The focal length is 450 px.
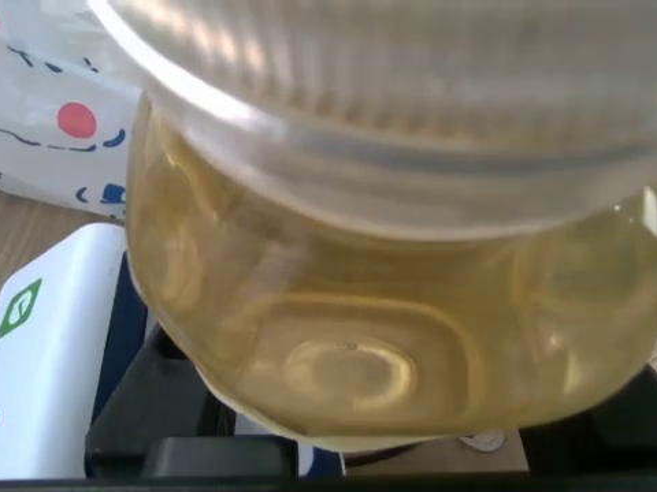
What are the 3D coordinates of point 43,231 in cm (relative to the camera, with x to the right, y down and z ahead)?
(-14.2, -0.7, 22.0)

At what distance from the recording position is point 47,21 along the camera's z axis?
0.508 feet

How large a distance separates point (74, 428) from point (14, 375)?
2.7cm

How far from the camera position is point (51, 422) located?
10.7 cm

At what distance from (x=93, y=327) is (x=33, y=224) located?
0.125 m

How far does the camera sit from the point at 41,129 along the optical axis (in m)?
0.163

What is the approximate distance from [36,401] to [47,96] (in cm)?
10.6

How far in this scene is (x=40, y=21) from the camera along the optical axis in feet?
0.503

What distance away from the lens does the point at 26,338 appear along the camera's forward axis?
0.129 m

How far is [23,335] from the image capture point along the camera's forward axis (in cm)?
13.1

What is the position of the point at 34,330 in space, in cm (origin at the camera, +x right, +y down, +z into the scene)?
(-8.6, 2.5, 12.9)

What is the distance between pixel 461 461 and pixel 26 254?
0.815 feet

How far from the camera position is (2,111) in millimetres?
159

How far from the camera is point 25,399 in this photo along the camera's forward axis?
11.2 cm

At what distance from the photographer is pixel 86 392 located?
4.62 inches

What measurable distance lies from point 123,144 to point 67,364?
0.291 feet

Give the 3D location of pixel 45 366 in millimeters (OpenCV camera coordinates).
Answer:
(-74, 32, 116)
